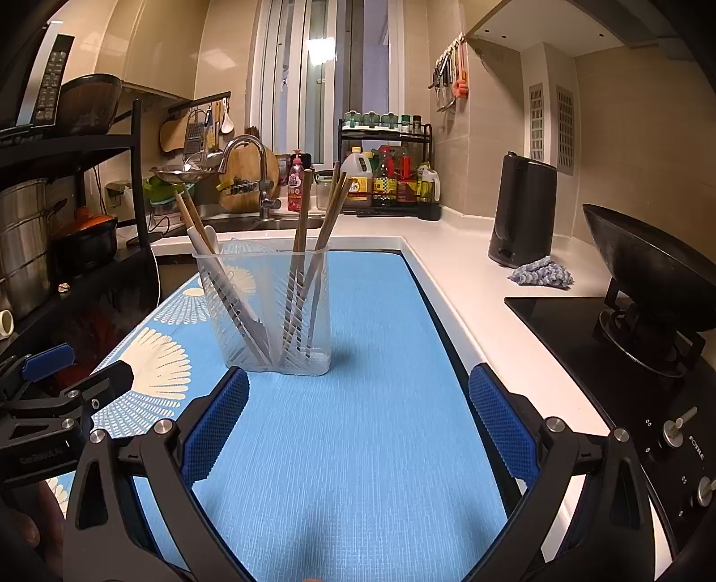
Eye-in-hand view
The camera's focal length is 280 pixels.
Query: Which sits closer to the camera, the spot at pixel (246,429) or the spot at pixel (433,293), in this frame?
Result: The closer one is the spot at pixel (246,429).
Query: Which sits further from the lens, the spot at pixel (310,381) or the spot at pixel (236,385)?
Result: Looks like the spot at pixel (310,381).
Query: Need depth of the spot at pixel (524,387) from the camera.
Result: I'd estimate 218 millimeters.
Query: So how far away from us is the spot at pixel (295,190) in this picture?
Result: Looks like 1138 millimeters.
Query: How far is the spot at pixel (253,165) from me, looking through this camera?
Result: 1047 millimeters.
